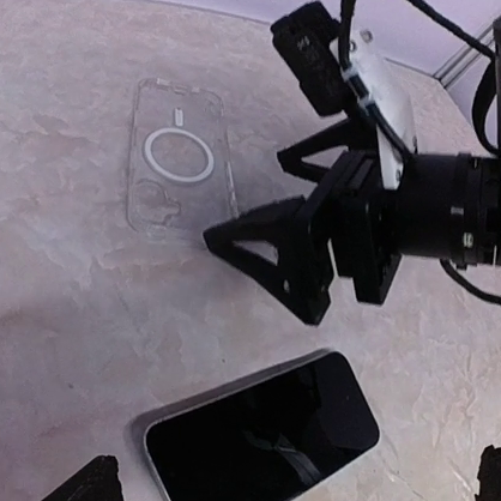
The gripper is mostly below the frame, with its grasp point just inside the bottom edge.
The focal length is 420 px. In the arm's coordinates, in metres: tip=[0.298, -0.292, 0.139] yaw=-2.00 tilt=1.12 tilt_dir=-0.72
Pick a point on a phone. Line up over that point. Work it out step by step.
Phone: pixel (260, 439)
Where the gripper would land: (171, 495)
Offset right in the image ≈ 0.048 m
Offset up in the image ≈ 0.036 m
Image right, in the arm's axes = (cos(yaw), sin(yaw)) = (cos(-2.00), sin(-2.00)) = (-0.416, -0.909)
Image up, in the arm's axes = (-sin(yaw), cos(yaw)) = (0.909, -0.416)
Move = offset right × image right + offset up × image up = 0.048 × (-0.416, -0.909) + 0.036 × (0.909, -0.416) = (0.013, -0.059) m
Goal = tip + move = (0.298, -0.292) + (0.013, -0.059) = (0.311, -0.351) m
Length of the move = √(0.013² + (-0.059)²) = 0.060 m
Lined up to begin with (within 0.02 m)? 0.060 ≥ 0.02, so no
